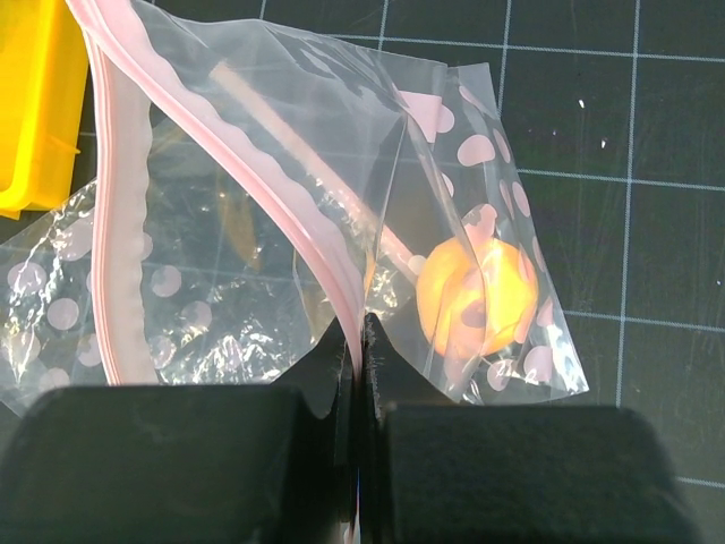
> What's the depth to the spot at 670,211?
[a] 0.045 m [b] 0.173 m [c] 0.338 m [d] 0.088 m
c
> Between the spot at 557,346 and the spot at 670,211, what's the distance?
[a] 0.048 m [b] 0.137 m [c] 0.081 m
b
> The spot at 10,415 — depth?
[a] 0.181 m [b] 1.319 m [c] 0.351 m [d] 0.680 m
c
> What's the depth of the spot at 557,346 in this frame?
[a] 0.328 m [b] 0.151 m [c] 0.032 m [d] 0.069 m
a
